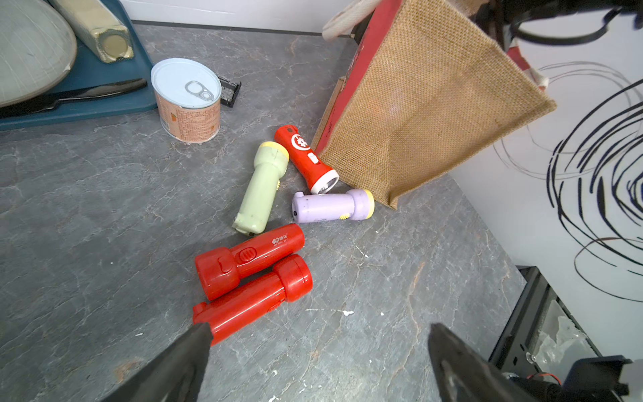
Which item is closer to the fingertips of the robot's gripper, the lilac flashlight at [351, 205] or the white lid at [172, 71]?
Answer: The lilac flashlight.
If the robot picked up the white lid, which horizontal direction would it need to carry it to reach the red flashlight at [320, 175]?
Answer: Right.
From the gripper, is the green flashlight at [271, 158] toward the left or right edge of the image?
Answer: Left.
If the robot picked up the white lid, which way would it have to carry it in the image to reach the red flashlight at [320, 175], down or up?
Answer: Down.
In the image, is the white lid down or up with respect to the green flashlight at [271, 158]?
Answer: Up.
